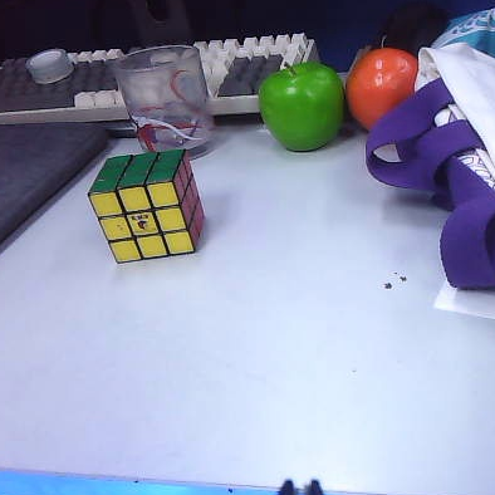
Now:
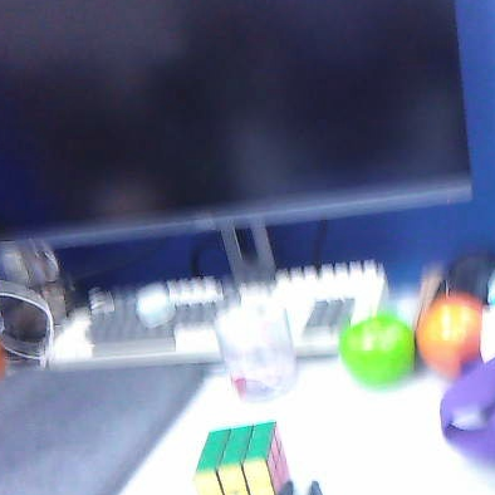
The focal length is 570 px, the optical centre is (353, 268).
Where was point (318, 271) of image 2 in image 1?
[240, 41]
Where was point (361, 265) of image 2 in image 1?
[289, 31]
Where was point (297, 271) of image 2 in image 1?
[216, 42]
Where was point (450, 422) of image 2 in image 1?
[376, 153]
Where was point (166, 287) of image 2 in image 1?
[64, 53]
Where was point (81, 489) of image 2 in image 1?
out of view
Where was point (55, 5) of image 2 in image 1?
out of view
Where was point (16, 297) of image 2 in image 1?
out of view
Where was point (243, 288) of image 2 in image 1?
[152, 49]
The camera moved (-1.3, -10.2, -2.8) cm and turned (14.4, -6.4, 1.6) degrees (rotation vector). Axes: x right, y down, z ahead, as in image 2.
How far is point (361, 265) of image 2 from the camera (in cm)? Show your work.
Match in image 1: (289, 31)
Lens distortion: small
Corrected for the turn = (289, 31) rotated by (-14.4, 6.4, -1.6) degrees = (351, 188)
Shift in y = 188 − 265 = -77 px
Pixels from centre = 188 − 268 = -80 px
Depth = (focal length × move down − pixels from centre × move ahead) / shift = (570 × (-10.2) − (-80) × (-2.8)) / (-77) = (-5814 − 224) / (-77) = -6038 / (-77) = 78.4 cm
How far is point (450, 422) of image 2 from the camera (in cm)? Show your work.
Match in image 1: (376, 153)
Lens distortion: small
Corrected for the turn = (376, 153) rotated by (-14.4, 6.4, -1.6) degrees = (438, 296)
Shift in y = 296 − 422 = -126 px
Pixels from centre = 296 − 268 = 28 px
Depth = (focal length × move down − pixels from centre × move ahead) / shift = (570 × (-10.2) − 28 × (-2.8)) / (-126) = (-5814 − (-78.4)) / (-126) = -5735.6 / (-126) = 45.5 cm
